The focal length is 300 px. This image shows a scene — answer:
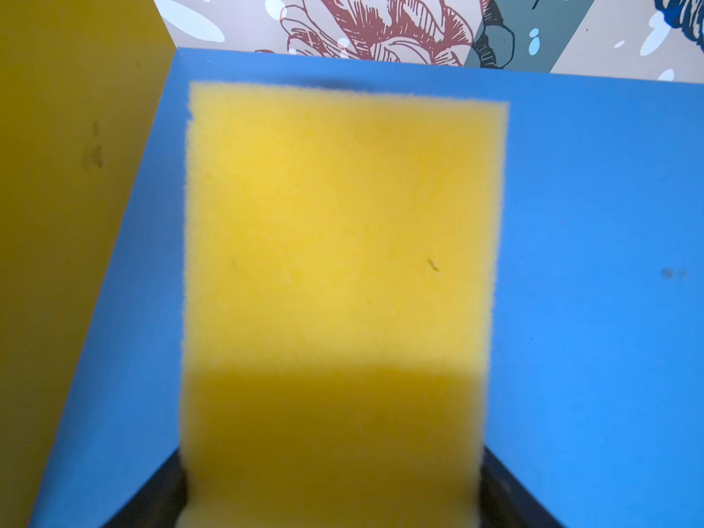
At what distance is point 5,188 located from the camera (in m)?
0.071

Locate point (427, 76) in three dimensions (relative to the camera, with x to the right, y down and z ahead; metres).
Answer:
(0.036, -0.085, 0.145)

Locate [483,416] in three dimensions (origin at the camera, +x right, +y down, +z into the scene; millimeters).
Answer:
(44, 48, 105)

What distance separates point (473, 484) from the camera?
0.076 m

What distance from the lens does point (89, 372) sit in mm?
98

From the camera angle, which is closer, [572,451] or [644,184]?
[572,451]

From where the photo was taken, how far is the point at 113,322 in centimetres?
10.3

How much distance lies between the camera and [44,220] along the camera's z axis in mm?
82

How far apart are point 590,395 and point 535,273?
0.137ft

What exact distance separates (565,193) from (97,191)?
184 mm

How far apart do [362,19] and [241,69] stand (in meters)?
0.195

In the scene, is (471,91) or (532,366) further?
(471,91)

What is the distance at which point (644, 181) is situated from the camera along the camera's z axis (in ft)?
0.448

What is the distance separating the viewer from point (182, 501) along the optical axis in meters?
0.068

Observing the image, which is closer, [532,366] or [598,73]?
[532,366]

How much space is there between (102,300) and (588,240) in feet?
0.624

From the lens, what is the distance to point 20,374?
79 millimetres

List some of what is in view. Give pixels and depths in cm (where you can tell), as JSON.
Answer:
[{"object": "yellow sponge", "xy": [338, 229]}, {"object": "blue board", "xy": [594, 274], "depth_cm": 12.3}]
